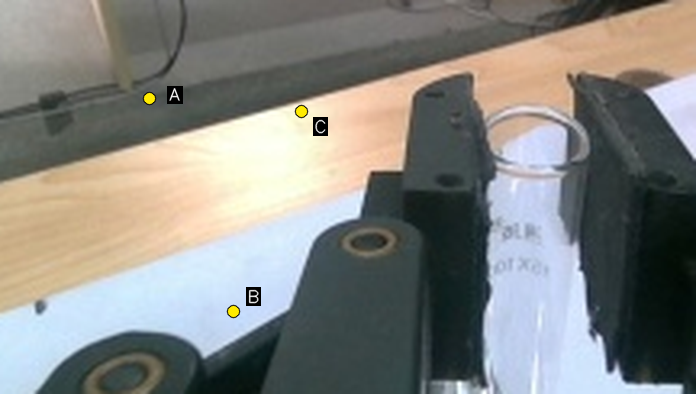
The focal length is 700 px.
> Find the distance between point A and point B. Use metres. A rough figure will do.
1.4 m.
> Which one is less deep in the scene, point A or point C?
Point C.
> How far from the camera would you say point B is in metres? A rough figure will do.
0.3 m.
